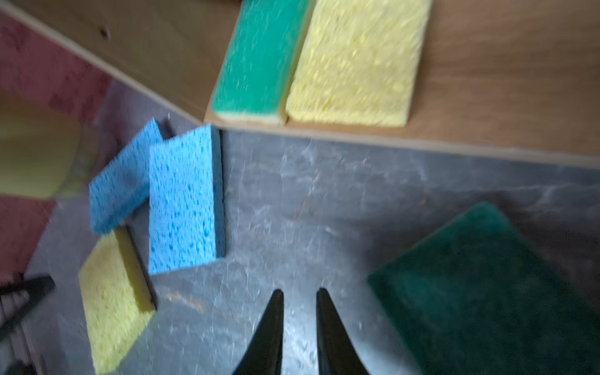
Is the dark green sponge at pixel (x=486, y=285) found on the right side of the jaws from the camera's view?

Yes.

